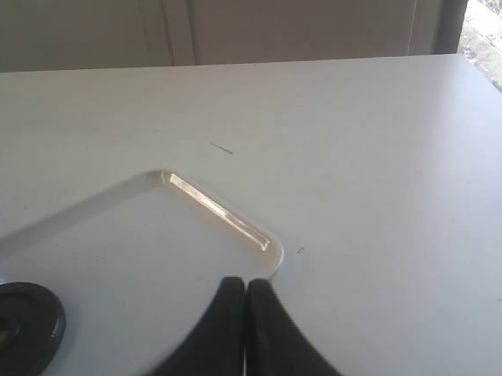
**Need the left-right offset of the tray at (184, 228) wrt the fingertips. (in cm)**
5.0 centimetres left, more or less.

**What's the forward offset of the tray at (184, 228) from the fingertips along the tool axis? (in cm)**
24.2 centimetres more.

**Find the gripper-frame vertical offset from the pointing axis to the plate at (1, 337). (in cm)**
Go 12.9 centimetres down.

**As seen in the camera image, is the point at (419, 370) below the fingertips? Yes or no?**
Yes.

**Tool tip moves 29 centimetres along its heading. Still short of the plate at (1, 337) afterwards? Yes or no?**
No.

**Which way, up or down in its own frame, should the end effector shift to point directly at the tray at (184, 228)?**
Move the gripper down.

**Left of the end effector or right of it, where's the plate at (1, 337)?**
Pretty sure it's left.

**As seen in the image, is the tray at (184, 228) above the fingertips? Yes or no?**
Yes.

